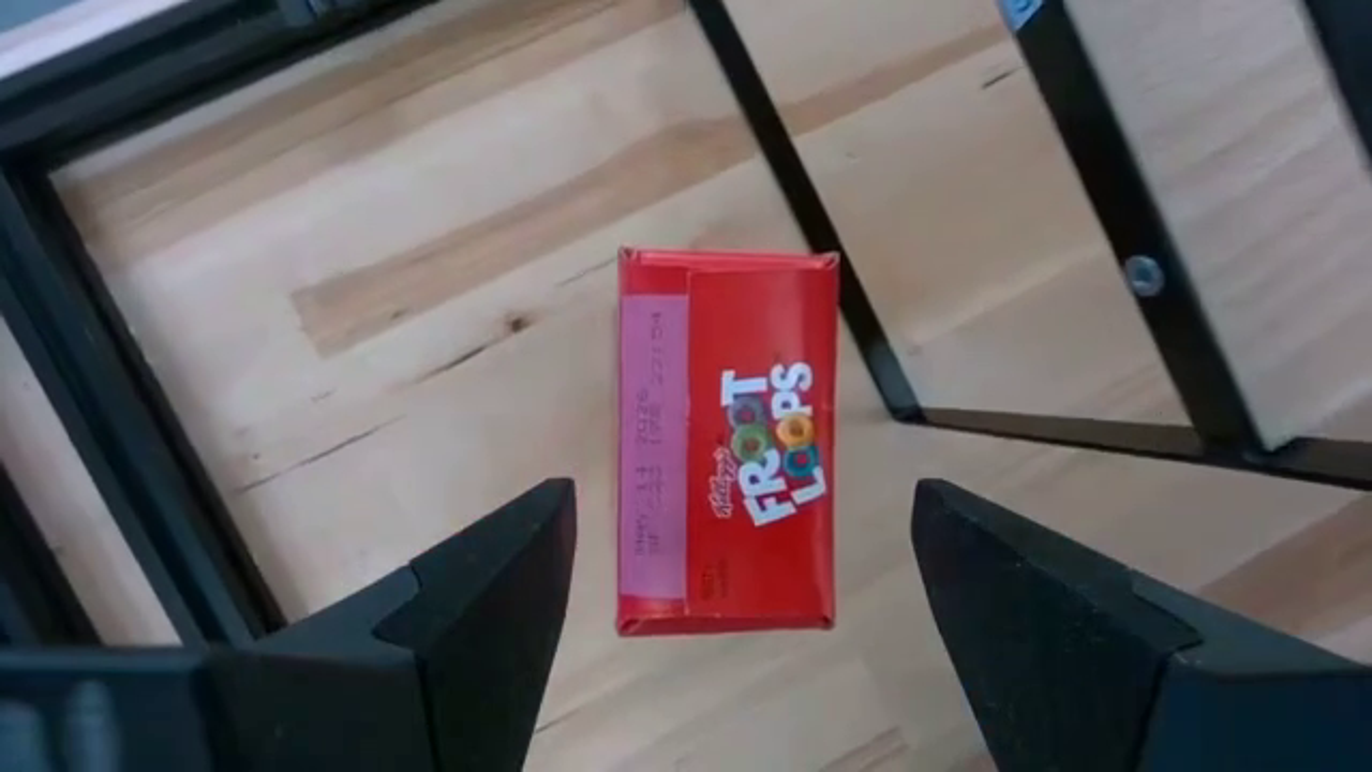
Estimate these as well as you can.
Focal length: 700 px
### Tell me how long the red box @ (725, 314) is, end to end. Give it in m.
0.069 m

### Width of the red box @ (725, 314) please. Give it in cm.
3.9 cm

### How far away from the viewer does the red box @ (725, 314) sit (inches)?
5.0 in

